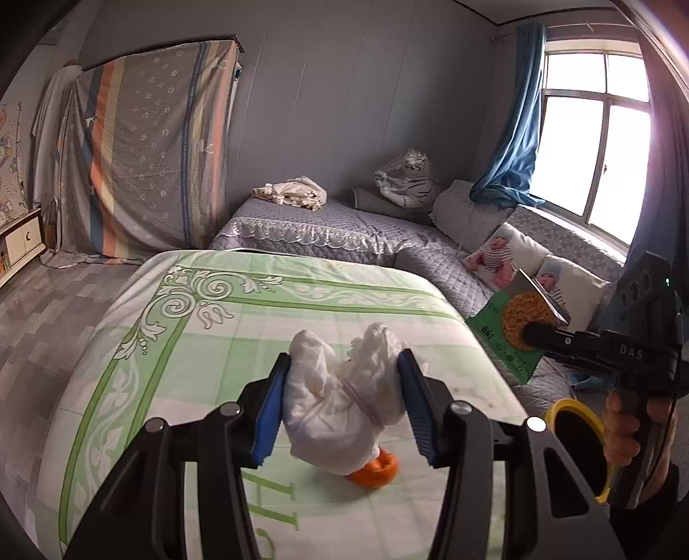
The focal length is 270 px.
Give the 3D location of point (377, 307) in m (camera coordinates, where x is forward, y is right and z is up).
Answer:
(0.540, 0.067, -0.030)

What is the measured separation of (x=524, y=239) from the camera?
1187 millimetres

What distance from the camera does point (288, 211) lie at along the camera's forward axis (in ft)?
5.083

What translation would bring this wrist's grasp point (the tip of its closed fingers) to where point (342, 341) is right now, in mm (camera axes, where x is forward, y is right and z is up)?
(302, -3, -45)

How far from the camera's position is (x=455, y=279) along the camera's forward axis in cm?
115.4

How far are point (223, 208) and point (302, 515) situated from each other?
1.945m

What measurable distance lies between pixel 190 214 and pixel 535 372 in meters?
2.076

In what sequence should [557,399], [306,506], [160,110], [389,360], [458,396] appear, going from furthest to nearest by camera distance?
[160,110] > [557,399] > [458,396] > [306,506] > [389,360]

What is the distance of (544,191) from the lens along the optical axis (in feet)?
5.118

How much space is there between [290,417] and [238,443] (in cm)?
3.3

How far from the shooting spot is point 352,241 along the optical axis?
4.630 feet

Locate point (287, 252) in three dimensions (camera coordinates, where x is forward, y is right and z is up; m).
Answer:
(1.378, -0.303, 0.217)

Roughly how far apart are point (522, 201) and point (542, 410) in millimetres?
1492

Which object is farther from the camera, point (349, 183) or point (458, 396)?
point (349, 183)

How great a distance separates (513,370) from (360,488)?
0.637 ft

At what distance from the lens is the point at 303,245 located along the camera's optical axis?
136.9 cm

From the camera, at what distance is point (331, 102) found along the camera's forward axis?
5.890 feet

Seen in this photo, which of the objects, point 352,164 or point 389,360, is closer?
point 389,360

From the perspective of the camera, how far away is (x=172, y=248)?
1644mm

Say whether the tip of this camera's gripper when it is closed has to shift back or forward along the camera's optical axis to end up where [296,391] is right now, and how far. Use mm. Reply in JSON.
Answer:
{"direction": "back", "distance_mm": 33}

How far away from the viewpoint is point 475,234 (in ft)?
5.480

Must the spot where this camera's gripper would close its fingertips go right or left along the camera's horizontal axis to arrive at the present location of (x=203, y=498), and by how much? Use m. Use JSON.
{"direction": "left", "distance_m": 0.031}

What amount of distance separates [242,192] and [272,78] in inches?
41.27

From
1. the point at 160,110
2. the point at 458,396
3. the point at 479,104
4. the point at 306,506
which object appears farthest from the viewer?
the point at 479,104

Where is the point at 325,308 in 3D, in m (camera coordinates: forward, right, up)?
(0.506, -0.036, -0.030)

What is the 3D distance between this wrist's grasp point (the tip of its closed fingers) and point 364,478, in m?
0.176

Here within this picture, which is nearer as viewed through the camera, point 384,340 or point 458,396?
point 384,340
